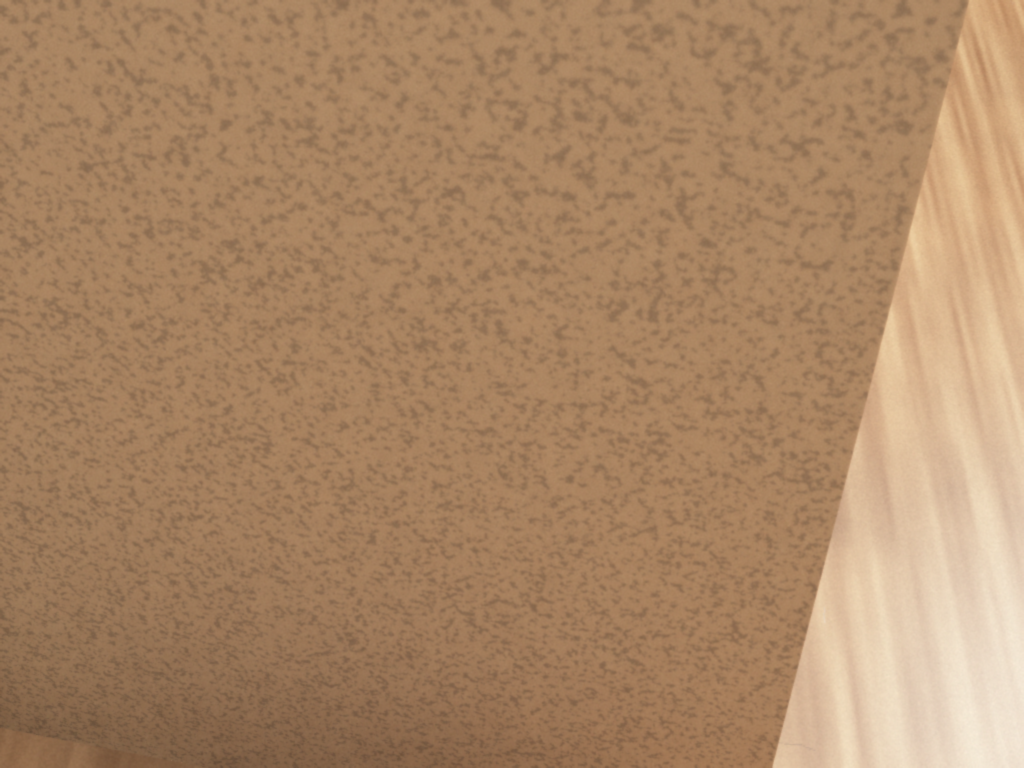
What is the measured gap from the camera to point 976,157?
456 millimetres

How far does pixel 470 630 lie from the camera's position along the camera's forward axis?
259mm

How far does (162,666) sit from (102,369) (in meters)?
0.091

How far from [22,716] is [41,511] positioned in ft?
0.287

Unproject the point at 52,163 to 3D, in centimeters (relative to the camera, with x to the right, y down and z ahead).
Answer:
(-6.0, -2.9, 19.3)

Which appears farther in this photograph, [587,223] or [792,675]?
[792,675]

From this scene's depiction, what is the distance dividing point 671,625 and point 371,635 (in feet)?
0.187

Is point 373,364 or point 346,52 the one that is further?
point 373,364

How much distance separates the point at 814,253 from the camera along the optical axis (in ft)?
0.581

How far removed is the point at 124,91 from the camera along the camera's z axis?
0.181 metres

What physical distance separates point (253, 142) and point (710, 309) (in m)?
0.061

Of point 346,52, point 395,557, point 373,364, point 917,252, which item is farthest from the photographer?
point 917,252

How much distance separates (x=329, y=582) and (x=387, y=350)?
0.065m

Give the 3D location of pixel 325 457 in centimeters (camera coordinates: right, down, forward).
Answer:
(-2.9, 1.1, 22.9)

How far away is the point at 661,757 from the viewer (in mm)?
279

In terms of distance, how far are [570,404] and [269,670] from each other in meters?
0.109

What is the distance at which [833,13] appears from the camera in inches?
5.99

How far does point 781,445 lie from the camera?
8.06 inches

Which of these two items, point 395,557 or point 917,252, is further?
point 917,252

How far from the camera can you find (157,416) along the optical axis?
230 mm

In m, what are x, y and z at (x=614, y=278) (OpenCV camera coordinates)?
(0.013, -0.013, 0.187)

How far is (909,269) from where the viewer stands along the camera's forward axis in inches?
16.71

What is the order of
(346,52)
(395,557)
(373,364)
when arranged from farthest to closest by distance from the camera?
(395,557) > (373,364) > (346,52)
